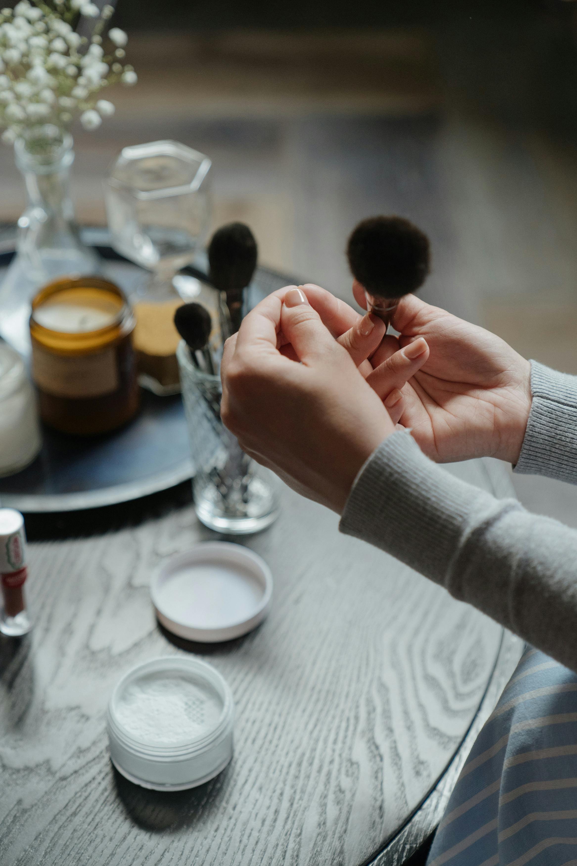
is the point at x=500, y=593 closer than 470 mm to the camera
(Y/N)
N.
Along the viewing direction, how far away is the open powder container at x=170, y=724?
700 mm.
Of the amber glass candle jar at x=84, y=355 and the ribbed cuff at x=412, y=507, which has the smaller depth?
The ribbed cuff.
